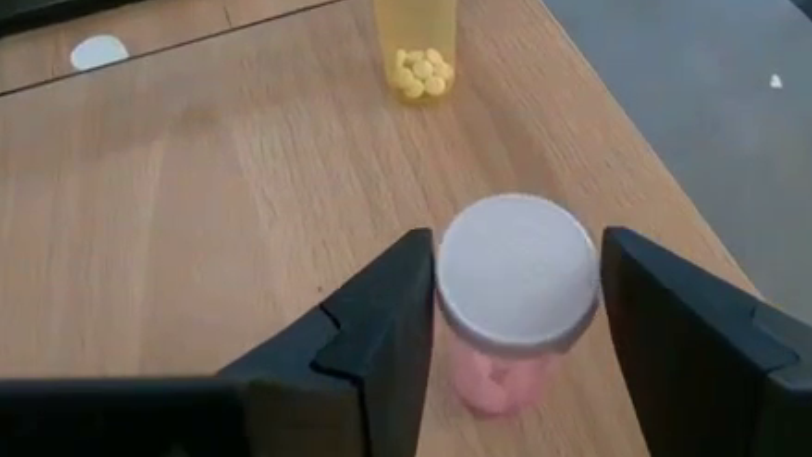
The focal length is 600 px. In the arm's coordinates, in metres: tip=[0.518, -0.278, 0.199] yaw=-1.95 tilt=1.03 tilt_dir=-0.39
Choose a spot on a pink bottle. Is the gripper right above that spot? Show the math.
Pink bottle: at (511, 306)
Going straight down, the gripper lands at: (529, 250)
Offset right in the image ≈ -0.005 m
Offset up in the image ≈ -0.015 m
Image right, in the arm's axes = (cos(yaw), sin(yaw)) = (cos(-1.95), sin(-1.95)) = (-0.370, -0.929)
Image up, in the arm's axes = (-sin(yaw), cos(yaw)) = (0.929, -0.370)
Move = offset right × image right + offset up × image up = -0.005 × (-0.370, -0.929) + (-0.015) × (0.929, -0.370) = (-0.012, 0.010) m
Target = tip + move = (0.518, -0.278) + (-0.012, 0.010) = (0.506, -0.268) m
Length of the move = √((-0.012)² + 0.010²) = 0.016 m
Lined up (within 0.02 m)? 0.016 < 0.02, so yes
